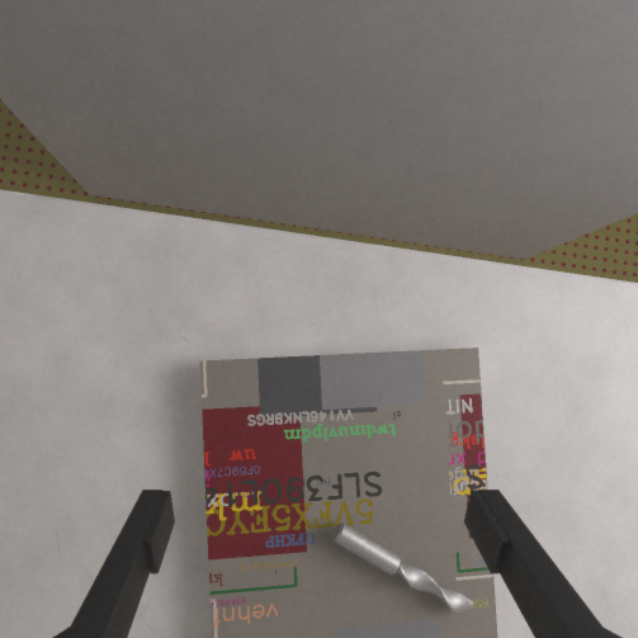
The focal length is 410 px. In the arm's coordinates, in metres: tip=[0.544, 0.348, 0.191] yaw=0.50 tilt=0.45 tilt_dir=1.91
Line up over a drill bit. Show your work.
Drill bit: pixel (395, 563)
Going straight down, the gripper lands at: (290, 446)
Gap right in the image ≈ 0.053 m
Gap up in the image ≈ -0.060 m
Image right, in the arm's axes = (cos(yaw), sin(yaw)) = (cos(0.50), sin(0.50)) = (0.878, 0.479)
Image up, in the arm's axes = (-sin(yaw), cos(yaw)) = (-0.479, 0.878)
Move = gap right * image right + gap up * image up = 0.053 * (0.878, 0.479) + (-0.060) * (-0.479, 0.878) = (0.075, -0.027) m
Target = tip + move = (0.544, 0.348) + (0.075, -0.027) = (0.619, 0.321) m
Length of the move = sqrt(0.075^2 + (-0.027)^2) = 0.080 m
Lined up before the move (within 0.02 m)? 0.080 >= 0.02, so no
